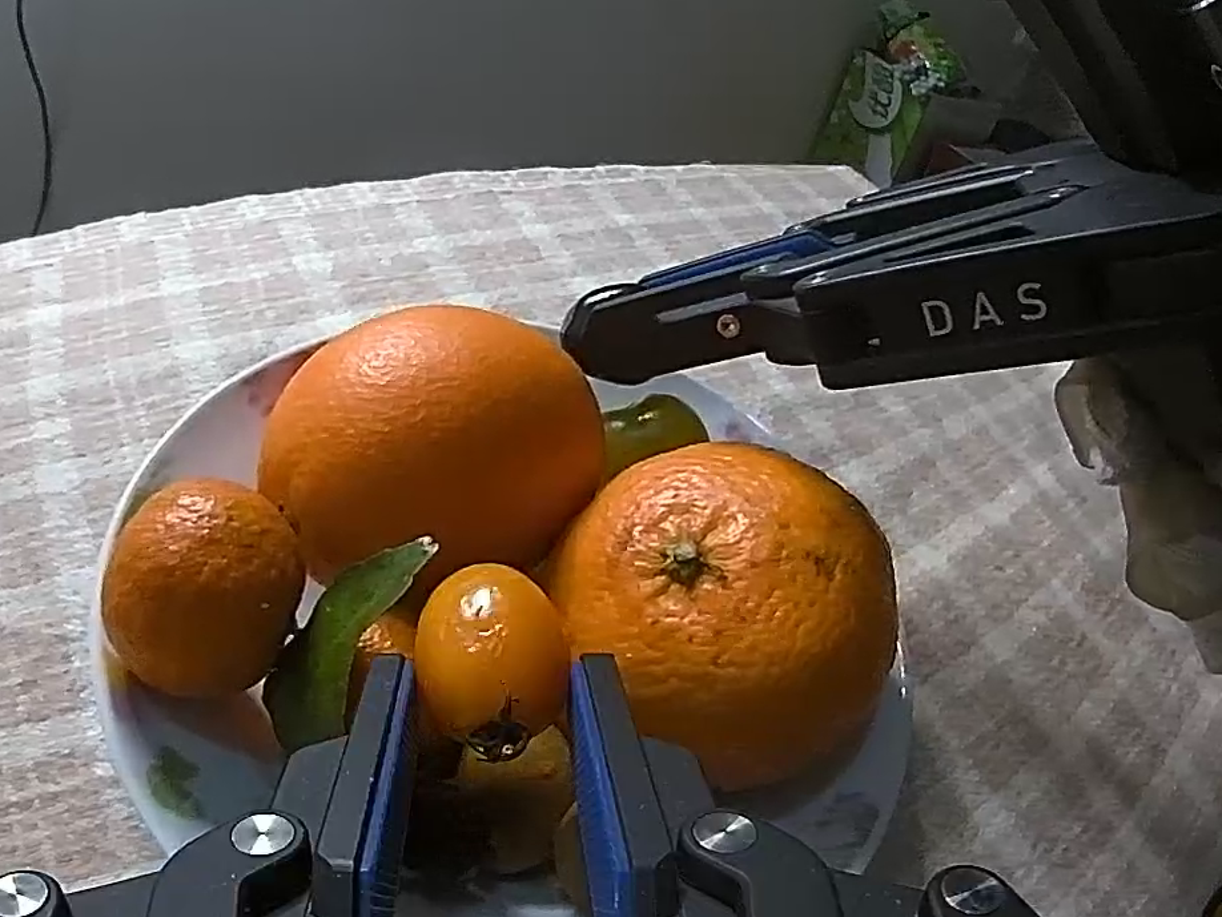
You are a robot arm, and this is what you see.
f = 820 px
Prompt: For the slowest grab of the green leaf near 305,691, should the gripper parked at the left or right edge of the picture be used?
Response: right

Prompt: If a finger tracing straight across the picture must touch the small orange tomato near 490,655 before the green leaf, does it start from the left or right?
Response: right

